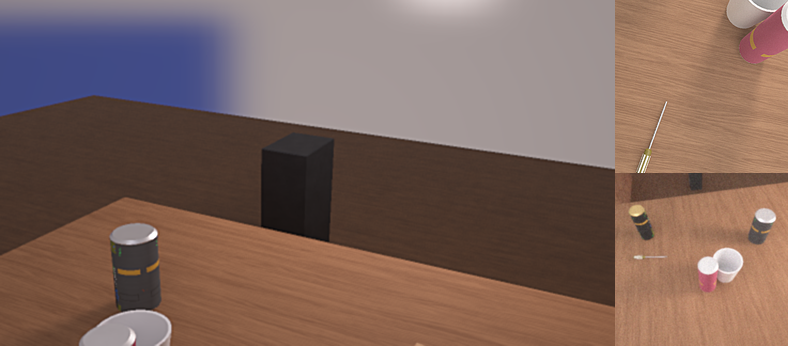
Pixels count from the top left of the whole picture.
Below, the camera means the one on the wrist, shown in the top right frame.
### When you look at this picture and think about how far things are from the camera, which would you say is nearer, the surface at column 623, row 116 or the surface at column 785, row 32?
The surface at column 785, row 32

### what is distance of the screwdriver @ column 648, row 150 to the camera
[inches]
13.9 inches

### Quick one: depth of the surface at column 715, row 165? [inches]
15.3 inches

